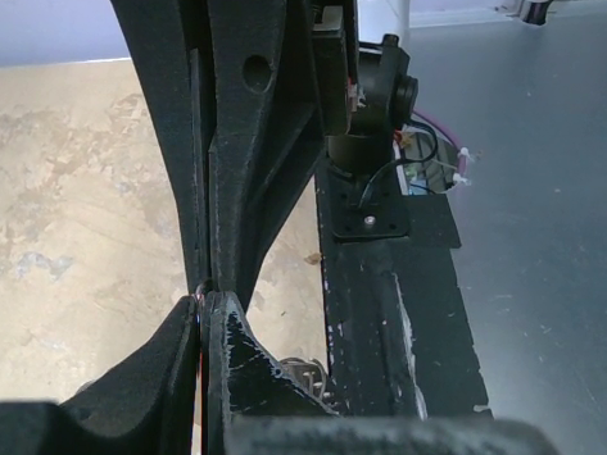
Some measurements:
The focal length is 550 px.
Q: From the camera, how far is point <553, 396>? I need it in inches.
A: 16.7in
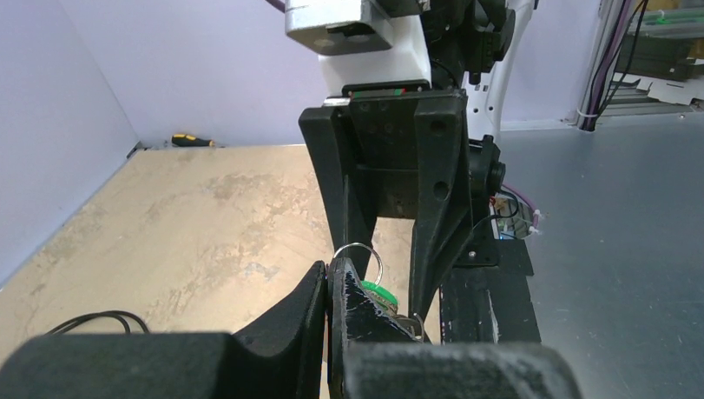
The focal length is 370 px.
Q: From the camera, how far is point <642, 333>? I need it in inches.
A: 16.4in
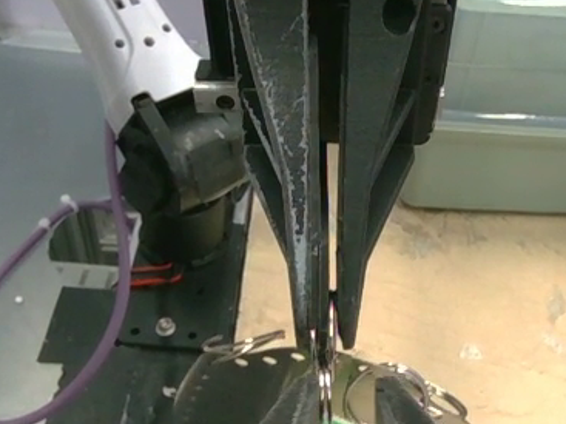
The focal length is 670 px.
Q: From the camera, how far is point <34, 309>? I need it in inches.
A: 19.8in
